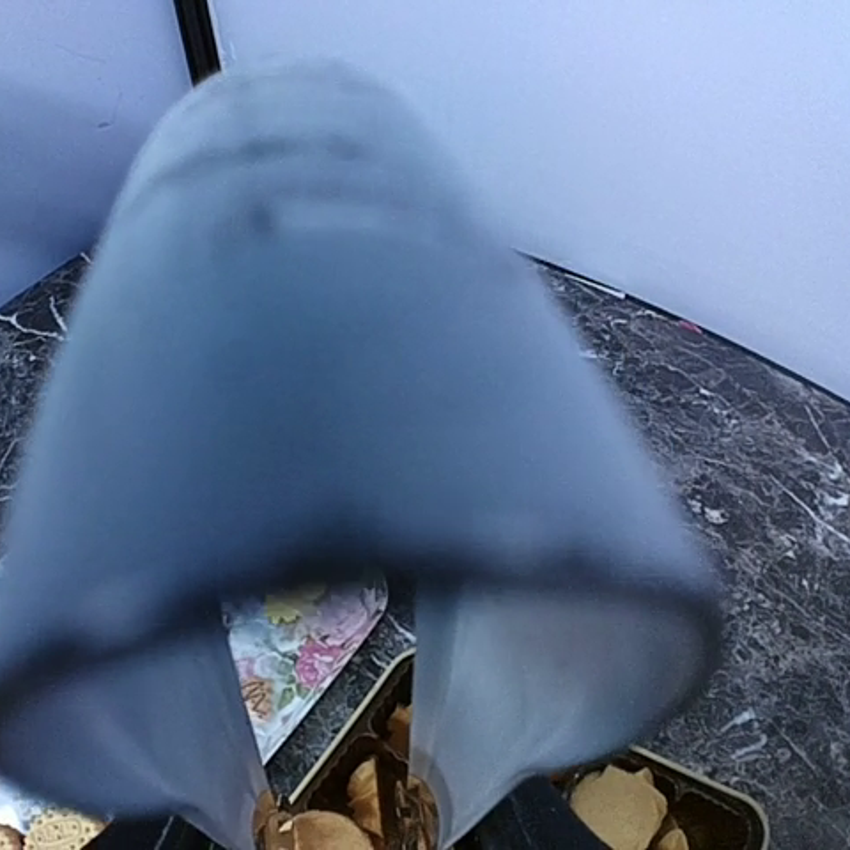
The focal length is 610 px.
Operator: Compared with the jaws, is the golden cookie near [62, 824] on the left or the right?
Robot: left
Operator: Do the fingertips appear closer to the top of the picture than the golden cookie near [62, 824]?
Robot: yes
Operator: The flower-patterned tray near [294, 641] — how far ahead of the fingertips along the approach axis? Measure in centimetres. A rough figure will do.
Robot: 16 cm
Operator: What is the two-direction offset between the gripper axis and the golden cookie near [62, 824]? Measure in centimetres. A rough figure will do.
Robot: left: 14 cm and down: 19 cm
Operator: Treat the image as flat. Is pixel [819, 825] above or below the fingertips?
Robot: below
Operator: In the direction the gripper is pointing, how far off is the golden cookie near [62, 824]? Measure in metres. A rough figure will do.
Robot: 0.06 m
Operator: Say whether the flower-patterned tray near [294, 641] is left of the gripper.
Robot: yes
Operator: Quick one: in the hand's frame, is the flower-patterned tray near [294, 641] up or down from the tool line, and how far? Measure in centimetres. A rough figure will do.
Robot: down: 14 cm
